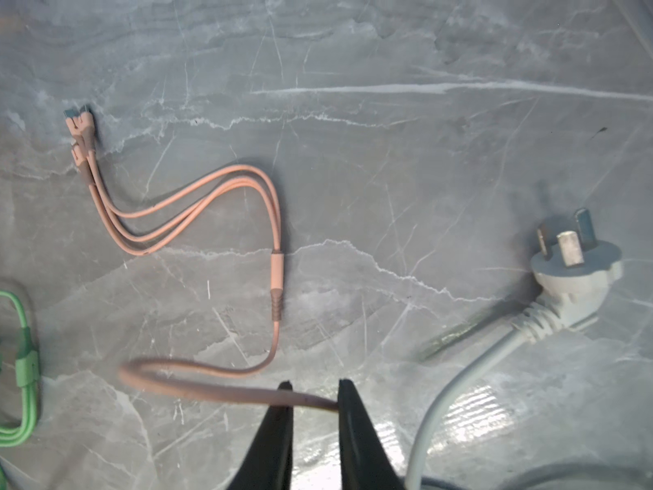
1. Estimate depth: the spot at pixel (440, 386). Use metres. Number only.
0.163
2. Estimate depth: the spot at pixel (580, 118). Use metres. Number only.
0.150
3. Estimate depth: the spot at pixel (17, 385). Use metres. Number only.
0.218
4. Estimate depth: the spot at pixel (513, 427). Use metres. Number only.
0.157
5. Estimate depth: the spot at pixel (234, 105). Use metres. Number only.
0.183
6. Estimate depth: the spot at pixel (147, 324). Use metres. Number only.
0.196
